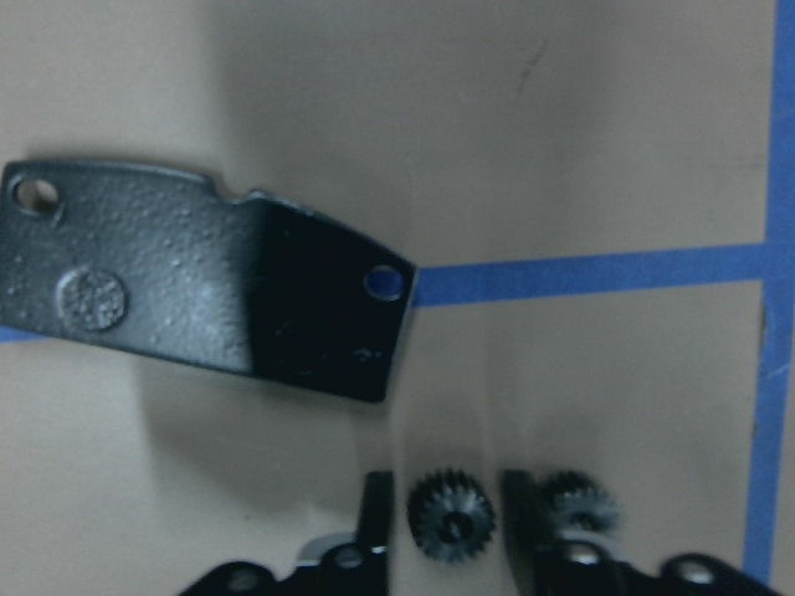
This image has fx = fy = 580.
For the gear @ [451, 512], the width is 2 centimetres.
